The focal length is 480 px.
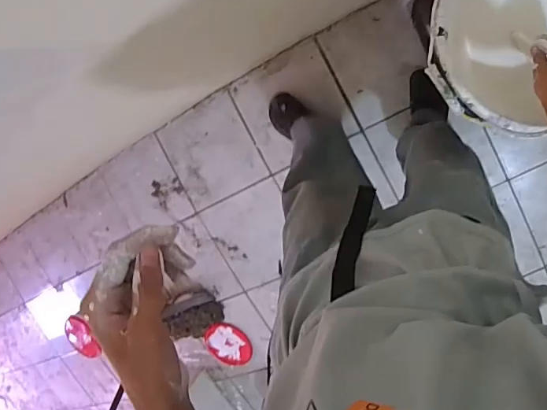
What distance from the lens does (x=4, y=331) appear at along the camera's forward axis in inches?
98.33

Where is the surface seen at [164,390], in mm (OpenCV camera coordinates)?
(-76, 121, 295)

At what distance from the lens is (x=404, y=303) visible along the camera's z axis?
38.5cm

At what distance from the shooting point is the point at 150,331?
289 mm

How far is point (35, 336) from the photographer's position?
2273 mm

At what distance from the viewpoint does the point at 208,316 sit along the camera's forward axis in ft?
5.67

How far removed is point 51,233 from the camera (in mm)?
1889

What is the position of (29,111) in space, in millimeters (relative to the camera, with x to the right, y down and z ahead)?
(-411, -137, 719)

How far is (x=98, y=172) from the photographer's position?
5.657 feet

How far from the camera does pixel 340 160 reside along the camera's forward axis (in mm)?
1002

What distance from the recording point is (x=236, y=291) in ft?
5.47

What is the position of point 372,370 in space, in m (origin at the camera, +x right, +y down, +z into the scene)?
(0.062, 0.112, 0.306)
